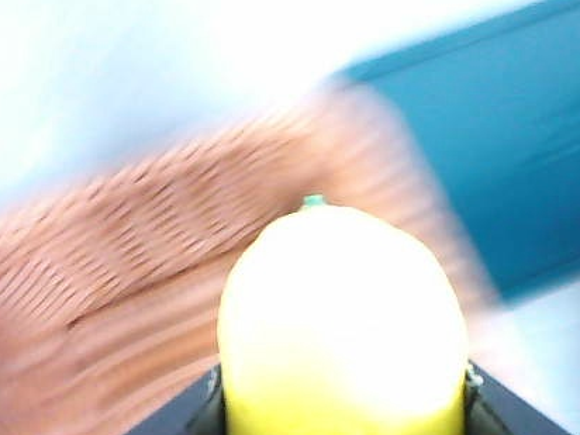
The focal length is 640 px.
The fruit at column 342, row 393 is at a depth of 0.100m.
Of pixel column 318, row 20 and pixel column 451, row 278, the more remote from the camera is pixel column 318, row 20.
Measured point to point, the fruit at column 342, row 393 and pixel column 318, row 20 are 0.309m apart.
The image puts pixel column 127, row 242 at a depth of 0.298m.
The depth of pixel column 321, row 403 is 0.100m.
Seen from the camera, pixel column 189, row 209 lies at a depth of 0.300m.
Along the camera's viewing axis, pixel column 544, row 65 is 0.365m out.
The image puts pixel column 417, row 37 at a depth of 0.372m.
